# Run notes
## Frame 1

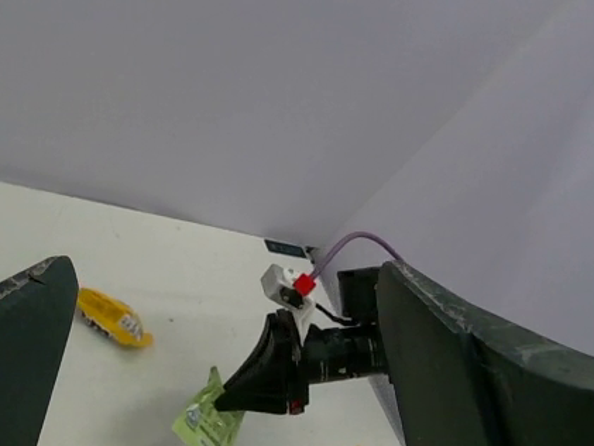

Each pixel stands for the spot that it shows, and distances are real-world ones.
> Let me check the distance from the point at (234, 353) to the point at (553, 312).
About 48.4 centimeters
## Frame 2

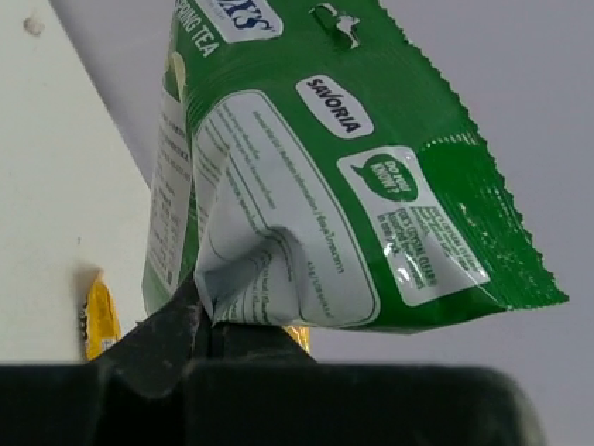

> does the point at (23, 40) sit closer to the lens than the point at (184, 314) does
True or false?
False
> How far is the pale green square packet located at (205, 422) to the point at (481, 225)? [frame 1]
About 59.3 centimeters
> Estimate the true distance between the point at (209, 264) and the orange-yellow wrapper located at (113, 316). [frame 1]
About 26.2 centimeters
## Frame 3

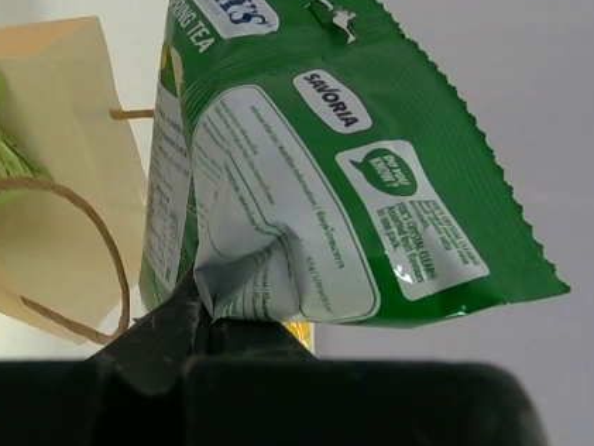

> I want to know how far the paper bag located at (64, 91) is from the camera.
About 28.4 centimeters
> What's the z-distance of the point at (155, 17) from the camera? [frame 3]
About 52.1 centimeters
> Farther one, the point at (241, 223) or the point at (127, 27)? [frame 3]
The point at (127, 27)
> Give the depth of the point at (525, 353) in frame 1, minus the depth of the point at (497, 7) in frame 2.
-48.5 centimeters
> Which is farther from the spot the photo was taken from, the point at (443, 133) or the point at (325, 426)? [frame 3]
The point at (443, 133)
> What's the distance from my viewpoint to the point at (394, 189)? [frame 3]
About 10.0 centimeters
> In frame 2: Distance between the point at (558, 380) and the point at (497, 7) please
About 57.7 centimeters
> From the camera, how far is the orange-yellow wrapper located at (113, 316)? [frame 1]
About 69.9 centimeters
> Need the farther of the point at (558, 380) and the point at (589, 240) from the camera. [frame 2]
The point at (558, 380)
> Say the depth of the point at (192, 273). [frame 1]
About 90.0 centimeters
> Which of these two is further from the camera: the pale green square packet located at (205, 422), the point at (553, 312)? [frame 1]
The point at (553, 312)
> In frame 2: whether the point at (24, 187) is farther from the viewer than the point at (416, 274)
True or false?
True
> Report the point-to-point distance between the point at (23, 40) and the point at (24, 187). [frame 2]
About 17.8 centimeters
